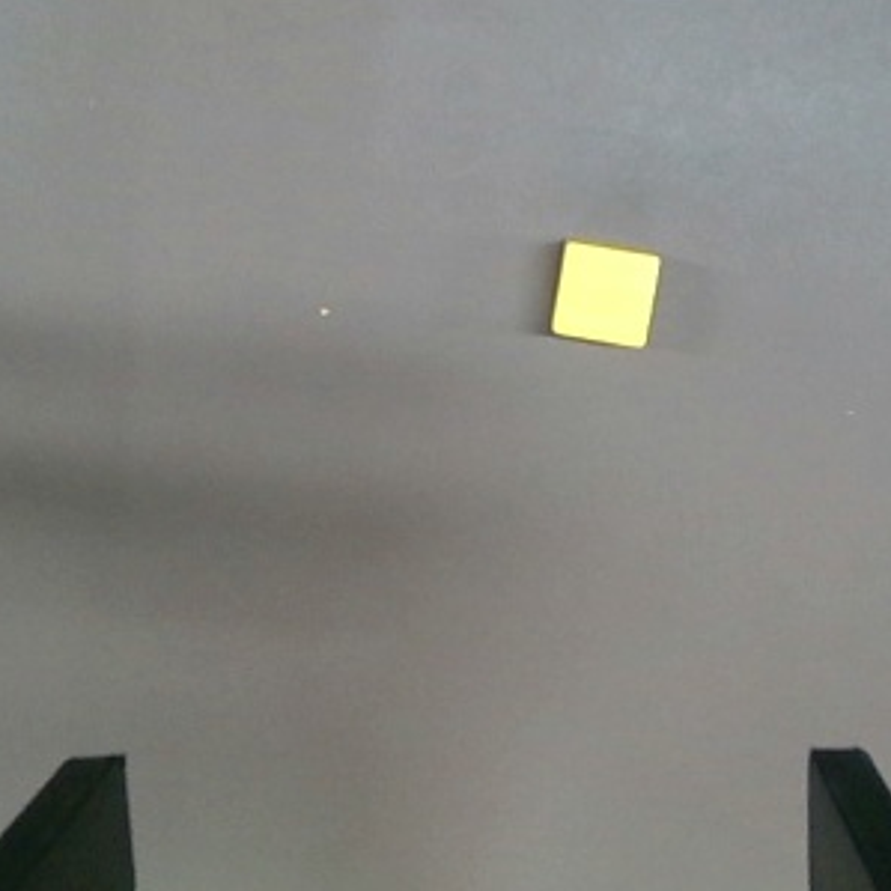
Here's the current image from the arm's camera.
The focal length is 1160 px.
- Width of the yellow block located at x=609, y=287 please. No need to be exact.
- 5 cm
